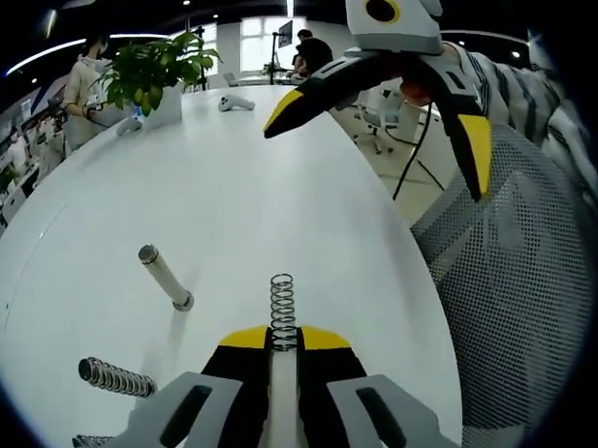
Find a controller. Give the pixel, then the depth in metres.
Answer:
(235, 104), 0.556 metres

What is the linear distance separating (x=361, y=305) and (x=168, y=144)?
1.490 ft

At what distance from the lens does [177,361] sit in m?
0.092

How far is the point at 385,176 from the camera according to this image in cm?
193.0

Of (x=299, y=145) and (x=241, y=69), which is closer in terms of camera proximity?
(x=299, y=145)

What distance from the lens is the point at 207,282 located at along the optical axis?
0.140m

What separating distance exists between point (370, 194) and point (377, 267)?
0.114m

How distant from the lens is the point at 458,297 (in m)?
0.150

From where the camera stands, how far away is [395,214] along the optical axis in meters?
0.220

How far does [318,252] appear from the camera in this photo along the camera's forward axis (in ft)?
0.562

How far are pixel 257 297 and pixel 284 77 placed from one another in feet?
11.107

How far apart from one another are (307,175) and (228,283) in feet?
0.579

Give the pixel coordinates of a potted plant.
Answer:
[159, 71]

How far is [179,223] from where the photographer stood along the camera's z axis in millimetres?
183

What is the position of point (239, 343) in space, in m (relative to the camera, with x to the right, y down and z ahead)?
(-0.026, 0.054, 0.078)

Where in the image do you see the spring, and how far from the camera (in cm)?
[282, 308], 13.1 cm

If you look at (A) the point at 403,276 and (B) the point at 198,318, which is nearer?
(B) the point at 198,318

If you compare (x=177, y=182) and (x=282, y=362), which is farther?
(x=177, y=182)

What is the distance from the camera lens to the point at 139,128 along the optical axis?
0.514 metres

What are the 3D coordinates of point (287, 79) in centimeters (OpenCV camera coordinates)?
(-14.4, -215.6, 250.5)
